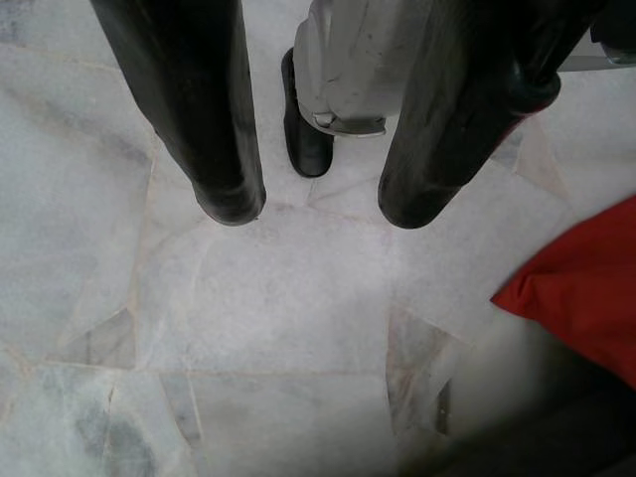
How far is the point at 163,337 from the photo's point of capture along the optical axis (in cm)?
62.4

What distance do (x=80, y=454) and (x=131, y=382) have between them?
0.143m

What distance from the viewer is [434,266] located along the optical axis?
0.669 m

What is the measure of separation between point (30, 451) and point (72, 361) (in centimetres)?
15.9

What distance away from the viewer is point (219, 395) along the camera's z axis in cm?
64.5

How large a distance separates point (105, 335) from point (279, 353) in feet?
0.900

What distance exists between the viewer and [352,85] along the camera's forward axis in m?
0.199

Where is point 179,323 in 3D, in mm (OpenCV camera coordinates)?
(-224, 135, 625)

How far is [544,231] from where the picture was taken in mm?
688

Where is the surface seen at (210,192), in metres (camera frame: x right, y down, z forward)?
(-0.022, -0.009, 0.079)

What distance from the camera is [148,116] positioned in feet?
0.206

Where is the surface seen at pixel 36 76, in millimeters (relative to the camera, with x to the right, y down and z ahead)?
(-409, -235, 561)

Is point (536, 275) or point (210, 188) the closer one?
point (210, 188)

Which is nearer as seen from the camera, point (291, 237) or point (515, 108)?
point (515, 108)

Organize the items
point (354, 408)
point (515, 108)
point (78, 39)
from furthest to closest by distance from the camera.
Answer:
1. point (354, 408)
2. point (78, 39)
3. point (515, 108)

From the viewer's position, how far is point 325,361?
26.08 inches

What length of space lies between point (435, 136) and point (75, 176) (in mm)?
650

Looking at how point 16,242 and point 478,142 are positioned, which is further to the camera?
point 16,242

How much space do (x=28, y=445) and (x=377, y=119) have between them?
737 mm

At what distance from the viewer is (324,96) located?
24.7cm

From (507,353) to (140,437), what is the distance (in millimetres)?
651

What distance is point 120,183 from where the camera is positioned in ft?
1.943

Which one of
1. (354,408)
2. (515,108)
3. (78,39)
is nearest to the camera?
(515,108)
